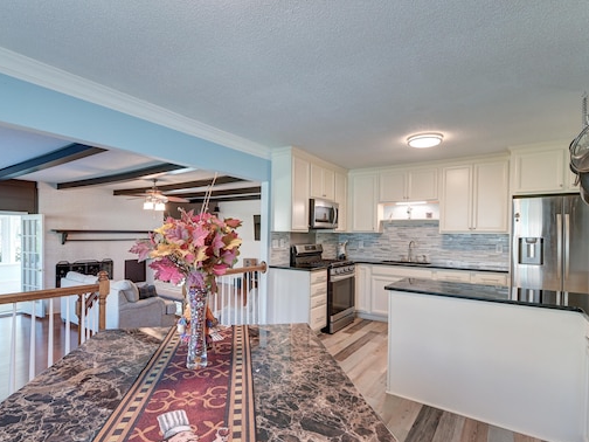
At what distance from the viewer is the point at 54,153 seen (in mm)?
3656

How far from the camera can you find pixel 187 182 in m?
6.08

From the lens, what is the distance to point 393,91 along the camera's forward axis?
7.71 ft

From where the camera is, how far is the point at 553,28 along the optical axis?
1.65 metres

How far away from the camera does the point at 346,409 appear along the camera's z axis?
91 centimetres

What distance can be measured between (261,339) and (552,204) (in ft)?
12.0

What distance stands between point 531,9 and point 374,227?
145 inches

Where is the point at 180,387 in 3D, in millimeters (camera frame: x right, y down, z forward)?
(-375, 547, 1014)

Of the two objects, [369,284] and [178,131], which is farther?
[369,284]

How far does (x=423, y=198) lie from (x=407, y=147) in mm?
1099

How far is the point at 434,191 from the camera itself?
456 centimetres

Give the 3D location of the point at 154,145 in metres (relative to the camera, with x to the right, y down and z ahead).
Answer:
(-1.21, -0.65, 2.74)

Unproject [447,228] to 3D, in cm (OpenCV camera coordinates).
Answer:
(211, 11, 444)

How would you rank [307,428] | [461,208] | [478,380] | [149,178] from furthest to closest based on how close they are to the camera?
[149,178]
[461,208]
[478,380]
[307,428]

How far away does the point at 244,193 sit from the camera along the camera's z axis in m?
7.38

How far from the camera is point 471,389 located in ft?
7.59

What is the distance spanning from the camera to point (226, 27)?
164 cm

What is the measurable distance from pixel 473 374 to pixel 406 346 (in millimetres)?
492

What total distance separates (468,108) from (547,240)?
195cm

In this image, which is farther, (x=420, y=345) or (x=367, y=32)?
(x=420, y=345)

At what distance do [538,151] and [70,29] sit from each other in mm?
4379

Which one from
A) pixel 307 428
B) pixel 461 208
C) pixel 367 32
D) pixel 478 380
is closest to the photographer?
pixel 307 428

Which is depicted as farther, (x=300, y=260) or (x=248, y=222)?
(x=248, y=222)
